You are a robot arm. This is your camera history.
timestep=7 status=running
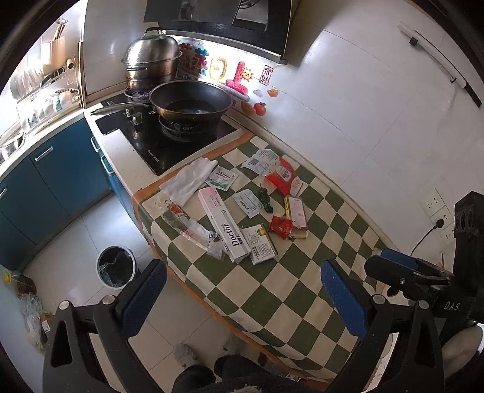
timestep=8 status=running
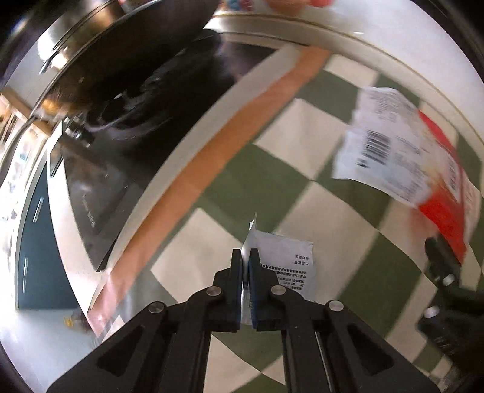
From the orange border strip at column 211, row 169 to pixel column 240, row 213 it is 5.5 cm.
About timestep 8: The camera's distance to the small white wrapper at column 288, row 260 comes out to 12.8 cm.
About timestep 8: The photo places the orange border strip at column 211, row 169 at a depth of 18.2 cm.
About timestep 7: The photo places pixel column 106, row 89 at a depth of 66.7 cm.
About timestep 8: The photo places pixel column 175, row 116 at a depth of 20.8 cm.
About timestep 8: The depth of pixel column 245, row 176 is 17.4 cm.
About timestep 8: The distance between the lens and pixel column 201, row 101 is 21.2 cm.
